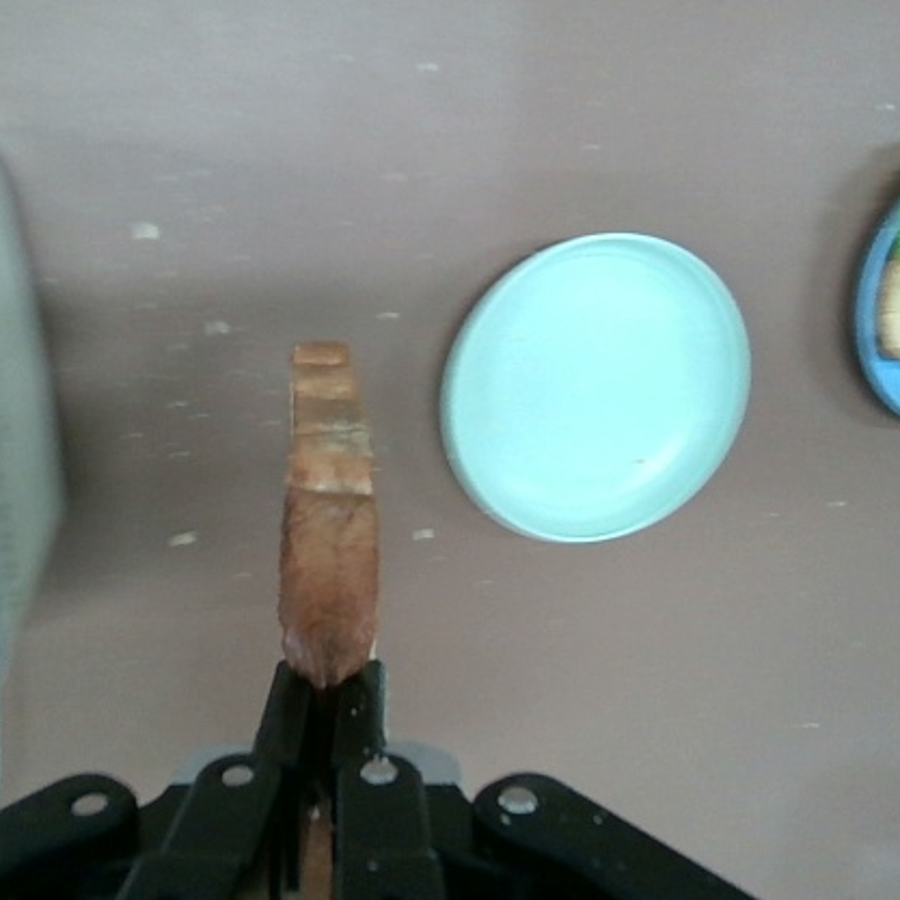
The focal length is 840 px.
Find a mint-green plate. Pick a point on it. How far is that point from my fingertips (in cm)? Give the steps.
Where the fingertips would meet: at (327, 706), depth: about 16.4 cm
Mint-green plate: at (601, 365), depth: about 53.0 cm
Ahead = object depth - fingertip depth = 53.0 - 16.4 = 36.6 cm
Right of the fingertips: about 15.0 cm
Down from the fingertips: about -7.8 cm
Straight-line distance = sqrt(ahead^2 + right^2 + down^2) = sqrt(36.6^2 + 15.0^2 + (-7.8)^2) = 40.3 cm
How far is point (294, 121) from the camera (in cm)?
46.0
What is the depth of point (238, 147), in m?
0.458
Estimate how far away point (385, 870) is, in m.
0.089
